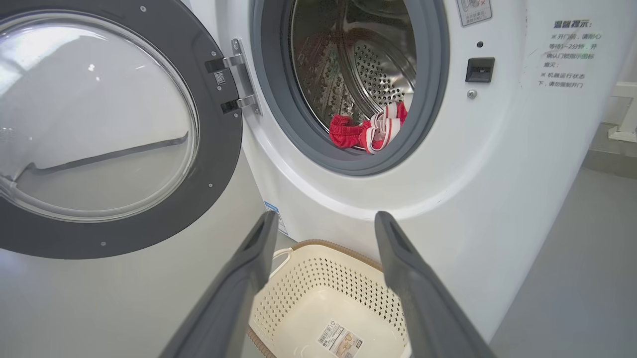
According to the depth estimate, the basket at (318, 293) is 54.1 centimeters from the camera.
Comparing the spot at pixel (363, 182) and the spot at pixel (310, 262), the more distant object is the spot at pixel (310, 262).
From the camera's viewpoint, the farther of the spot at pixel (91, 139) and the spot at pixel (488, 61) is the spot at pixel (91, 139).
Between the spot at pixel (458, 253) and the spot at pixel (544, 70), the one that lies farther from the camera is the spot at pixel (458, 253).
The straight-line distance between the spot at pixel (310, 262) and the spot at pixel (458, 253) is 30.0 centimeters.
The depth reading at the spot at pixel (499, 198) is 24.3 centimeters.
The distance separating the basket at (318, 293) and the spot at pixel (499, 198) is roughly 42.1 centimeters.
